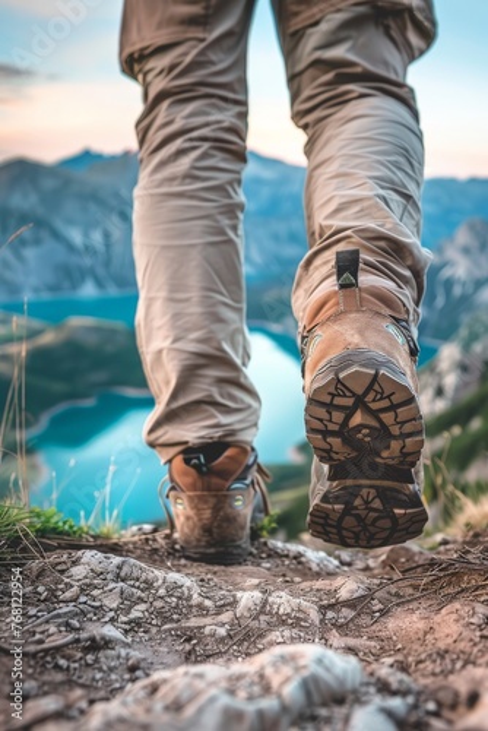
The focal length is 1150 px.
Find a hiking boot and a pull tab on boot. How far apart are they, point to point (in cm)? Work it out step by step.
Hiking boot: pixel (361, 414), depth ≈ 105.1 cm
Pull tab on boot: pixel (348, 279), depth ≈ 111.4 cm
Difference across the image ≈ 12.8 cm
Depth difference = 111.4 − 105.1 = 6.3 cm
Total distance = √(difference across the image² + depth difference²) = √(12.8² + 6.3²) = 14.3 cm
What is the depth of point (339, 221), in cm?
117.5
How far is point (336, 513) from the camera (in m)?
1.10
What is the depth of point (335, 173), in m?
1.22
